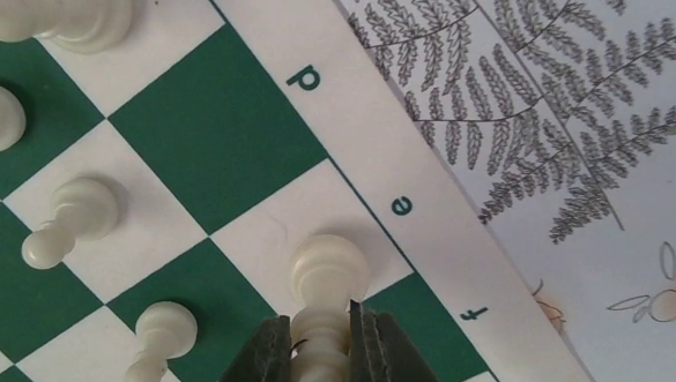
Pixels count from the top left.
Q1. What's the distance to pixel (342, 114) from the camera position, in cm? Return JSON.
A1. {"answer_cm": 11.1}

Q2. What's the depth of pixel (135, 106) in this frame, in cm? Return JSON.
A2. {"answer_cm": 11.0}

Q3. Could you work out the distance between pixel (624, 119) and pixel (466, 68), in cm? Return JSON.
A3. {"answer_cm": 3.8}

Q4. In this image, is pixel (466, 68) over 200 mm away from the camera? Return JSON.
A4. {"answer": false}

